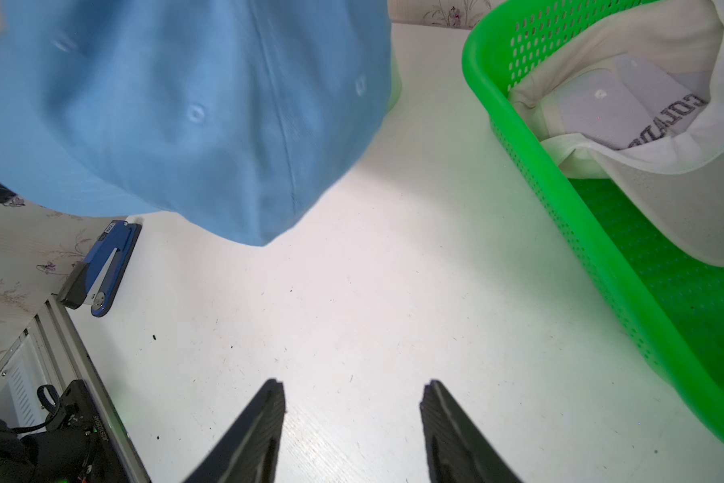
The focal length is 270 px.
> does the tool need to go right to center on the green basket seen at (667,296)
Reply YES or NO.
YES.
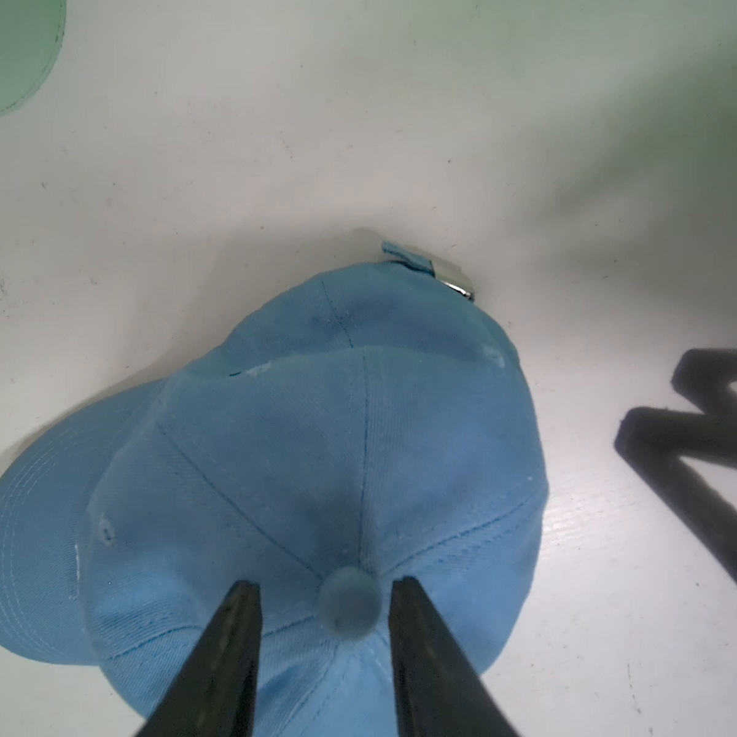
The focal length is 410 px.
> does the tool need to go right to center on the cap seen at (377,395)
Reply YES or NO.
YES.
